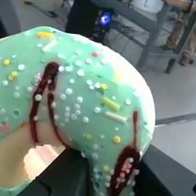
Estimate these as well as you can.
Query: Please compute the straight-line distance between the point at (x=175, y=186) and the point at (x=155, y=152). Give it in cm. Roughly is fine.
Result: 2 cm
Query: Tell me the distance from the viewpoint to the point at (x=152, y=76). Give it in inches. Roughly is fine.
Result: 140 in
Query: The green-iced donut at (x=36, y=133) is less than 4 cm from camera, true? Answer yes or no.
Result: no
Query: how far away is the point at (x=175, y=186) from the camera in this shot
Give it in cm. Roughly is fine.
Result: 7 cm
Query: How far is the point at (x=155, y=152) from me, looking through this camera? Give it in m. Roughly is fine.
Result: 0.09 m
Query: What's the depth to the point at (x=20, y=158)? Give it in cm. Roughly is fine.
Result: 10 cm
